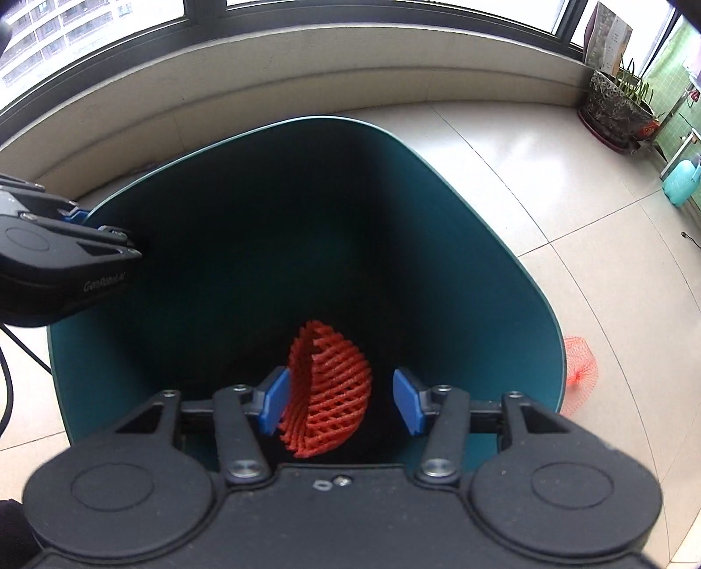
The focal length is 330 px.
What distance is point [97, 464] from the camera at? Tell me briefly.
Answer:
About 0.047 m.
Tell me the distance between the camera and point [241, 175]. Answer in a sentence.
Answer:
It's about 0.189 m away.
Give me the range from the camera to point [387, 64]. Answer in a sentence.
Answer:
I'd estimate 0.570 m.
What's the range from the camera to point [482, 390]? Answer in a sentence.
Answer:
That's 0.176 m.
Checking: how far is point [343, 501] from my camera right now? Answer in a sentence.
Answer:
The depth is 0.048 m.
Work out how far point [231, 66] is from the camera's viewpoint. Answer in a sentence.
Answer:
I'd estimate 0.454 m.
